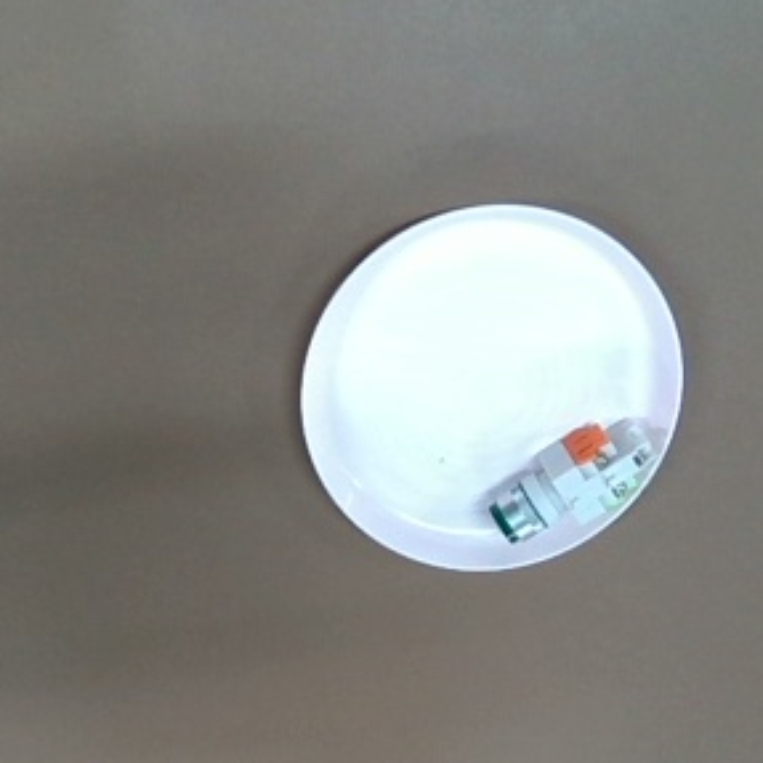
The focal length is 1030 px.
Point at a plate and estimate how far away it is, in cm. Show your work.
Location: (498, 328)
Opposite edges: (304, 388), (681, 388)
Size in the image = 681 - 304 = 377 px
Physical size ≈ 18.6 cm
Depth = focal length × physical size / size in the image = 1030 × 18.6 / 377 = 50.8 cm
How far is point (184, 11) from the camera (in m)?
0.447
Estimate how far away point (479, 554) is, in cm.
54.0
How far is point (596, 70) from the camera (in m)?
0.456
